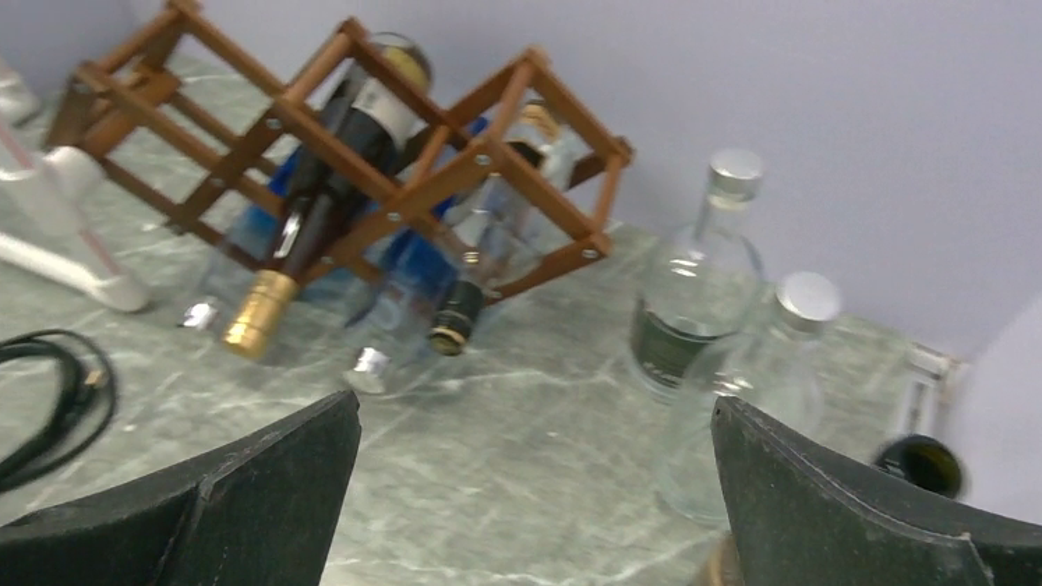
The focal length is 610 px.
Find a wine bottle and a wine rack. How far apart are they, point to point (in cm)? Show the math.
Wine bottle: pixel (370, 122), depth ≈ 51.0 cm
Wine rack: pixel (120, 89), depth ≈ 44.7 cm
Gap in the image plane ≈ 16.8 cm
Depth gap = 51.0 - 44.7 = 6.3 cm
Total distance = √(gap in the image plane² + depth gap²) = √(16.8² + 6.3²) = 17.9 cm
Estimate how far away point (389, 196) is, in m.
0.464
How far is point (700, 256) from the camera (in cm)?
44.9
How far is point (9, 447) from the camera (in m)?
0.511
